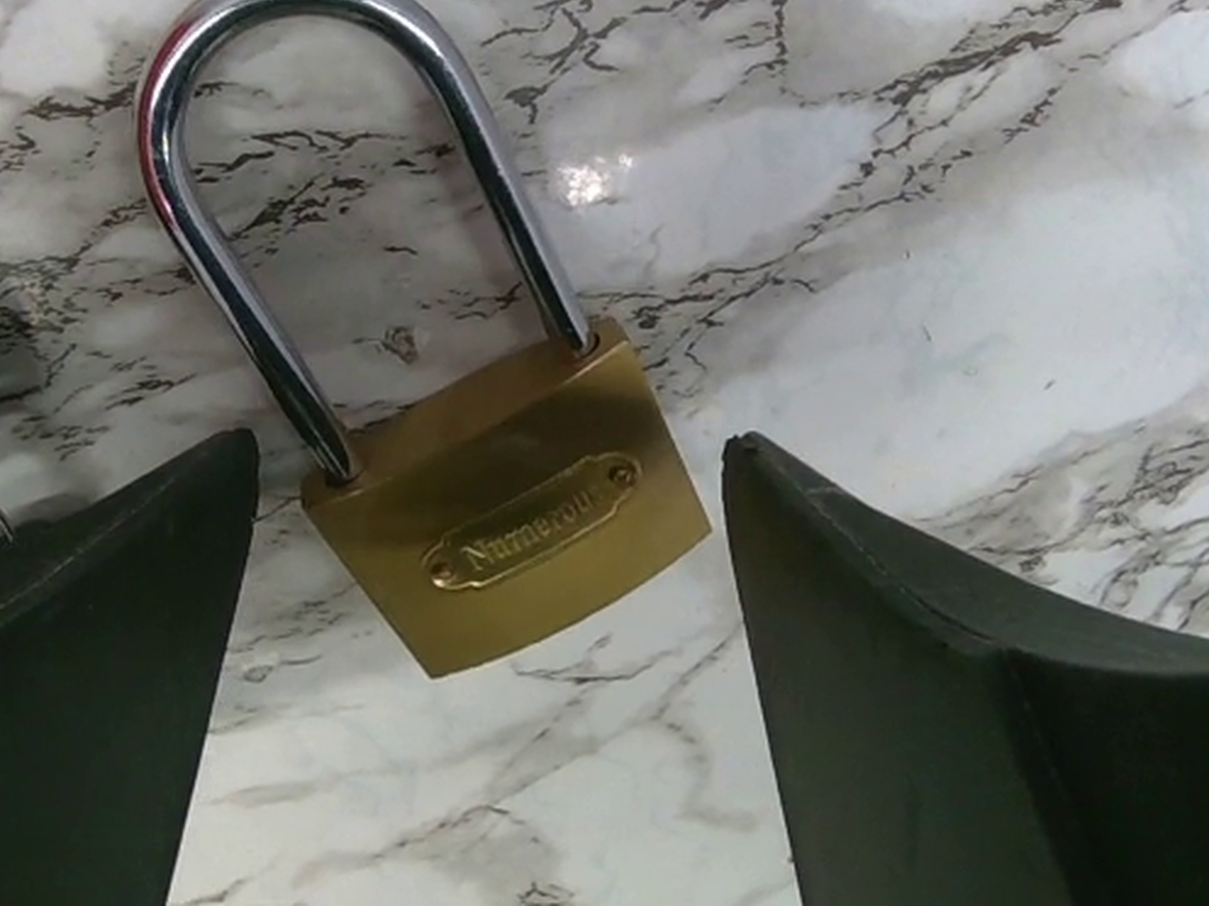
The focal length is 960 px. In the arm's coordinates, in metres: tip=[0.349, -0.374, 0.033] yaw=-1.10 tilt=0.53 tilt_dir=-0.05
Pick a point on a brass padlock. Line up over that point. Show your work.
Brass padlock: pixel (491, 515)
Going straight down, the gripper lands at: (487, 453)
Offset right in the image ~ 0.000 m
Offset up in the image ~ -0.010 m
Image right, in the arm's axes = (cos(yaw), sin(yaw)) = (cos(-1.10), sin(-1.10)) = (0.454, -0.891)
Image up, in the arm's axes = (-sin(yaw), cos(yaw)) = (0.891, 0.454)
Move = offset right * image right + offset up * image up = 0.000 * (0.454, -0.891) + (-0.010) * (0.891, 0.454) = (-0.009, -0.005) m
New position = tip + move = (0.349, -0.374) + (-0.009, -0.005) = (0.340, -0.379) m
Distance to move = sqrt((-0.009)**2 + (-0.005)**2) = 0.010 m
Already lined up (within 0.02 m)? 0.010 < 0.02, so yes
